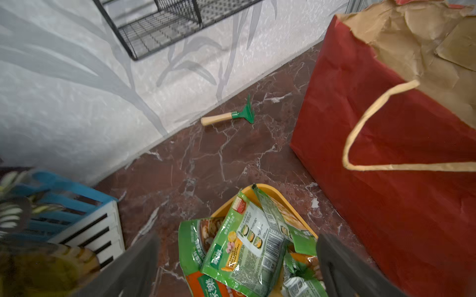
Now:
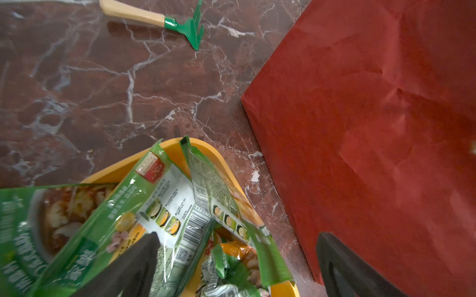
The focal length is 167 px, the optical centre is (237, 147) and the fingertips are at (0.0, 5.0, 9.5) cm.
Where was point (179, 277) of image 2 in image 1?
[268, 280]
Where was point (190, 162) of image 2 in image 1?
[259, 199]
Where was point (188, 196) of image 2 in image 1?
[264, 222]
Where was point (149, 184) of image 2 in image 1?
[239, 215]
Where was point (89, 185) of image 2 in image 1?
[213, 218]
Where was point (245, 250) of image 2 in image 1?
[311, 259]
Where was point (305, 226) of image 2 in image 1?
[370, 241]
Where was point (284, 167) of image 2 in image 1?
[334, 192]
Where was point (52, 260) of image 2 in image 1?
[206, 253]
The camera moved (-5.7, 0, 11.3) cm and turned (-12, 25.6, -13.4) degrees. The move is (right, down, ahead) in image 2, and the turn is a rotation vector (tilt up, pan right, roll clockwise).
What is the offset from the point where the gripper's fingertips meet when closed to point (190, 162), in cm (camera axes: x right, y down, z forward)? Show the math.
Match in image 1: (259, 199)
Lens distortion: small
Corrected for the turn = (259, 199) rotated by (12, -25.6, 13.4) degrees = (175, 159)
Parallax in x = 175 − 190 = -15 px
Pixels from centre = 175 − 237 = -62 px
Depth = (focal length × move right − pixels from centre × move ahead) / parallax = (167 × (-5.7) − (-62) × 11.3) / (-15) = (-951.9 − (-700.6)) / (-15) = -251.3 / (-15) = 16.8 cm
Right of the camera = (x − centre x) × depth / focal length = (190 − 237) × 16.8 / 167 = -4.7 cm
Down from the camera = (y − centre y) × depth / focal length = (162 − 147) × 16.8 / 167 = 1.5 cm
From the fingertips = (right, down, depth) − fingertips = (-4.7, 1.5, 16.8) − (0.0, 5.0, 9.5) = (-4.7, -3.5, 7.3) cm
Is that point where the fingertips would close? no
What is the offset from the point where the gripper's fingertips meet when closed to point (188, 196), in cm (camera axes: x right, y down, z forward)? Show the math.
Match in image 1: (264, 222)
Lens distortion: small, but non-square pixels can throw off triangulation
Estimated depth ≈ 20.9 cm
Right of the camera ≈ -6.1 cm
Down from the camera ≈ 5.7 cm
From the fingertips = (right, down, depth) − fingertips = (-6.1, 5.7, 20.9) − (0.0, 5.0, 9.5) = (-6.1, 0.7, 11.4) cm
Is that point where the fingertips would close? no
